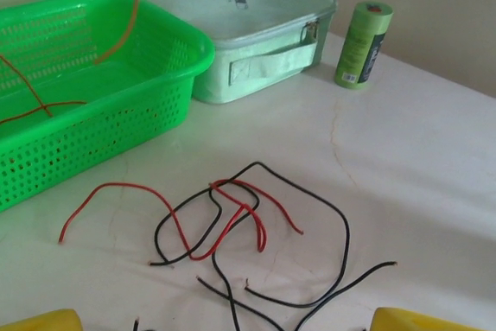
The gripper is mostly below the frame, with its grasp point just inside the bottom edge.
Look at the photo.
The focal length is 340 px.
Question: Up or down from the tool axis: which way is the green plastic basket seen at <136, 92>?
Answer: up

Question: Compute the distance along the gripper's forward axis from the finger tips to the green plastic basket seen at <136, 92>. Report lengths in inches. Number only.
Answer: 10.5

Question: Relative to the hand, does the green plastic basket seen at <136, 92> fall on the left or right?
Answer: left

